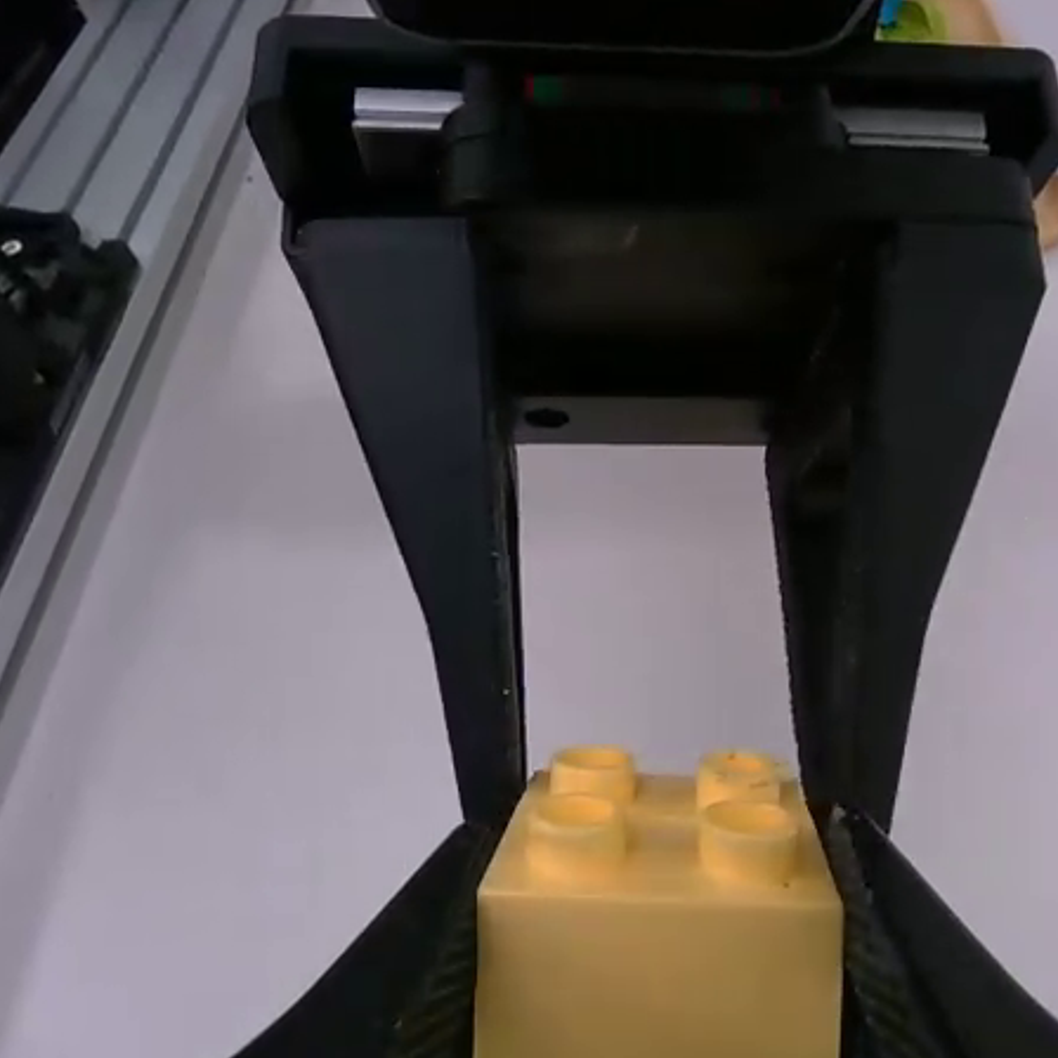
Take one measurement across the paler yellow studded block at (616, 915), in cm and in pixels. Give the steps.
Actual size ≈ 3.0 cm
Edge pixels: (480, 915), (839, 915)
Size in the image = 839 − 480 = 359 px
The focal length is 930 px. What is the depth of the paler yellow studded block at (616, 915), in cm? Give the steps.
Distance from the camera = focal length × actual size ÷ size in the image = 930 × 3.0 ÷ 359 = 7.8 cm
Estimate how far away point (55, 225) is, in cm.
43.6
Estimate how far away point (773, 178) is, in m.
0.104
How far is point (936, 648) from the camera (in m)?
0.345
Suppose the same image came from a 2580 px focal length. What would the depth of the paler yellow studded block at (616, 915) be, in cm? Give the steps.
Distance from the camera = focal length × actual size ÷ size in the image = 2580 × 3.0 ÷ 359 = 21.6 cm
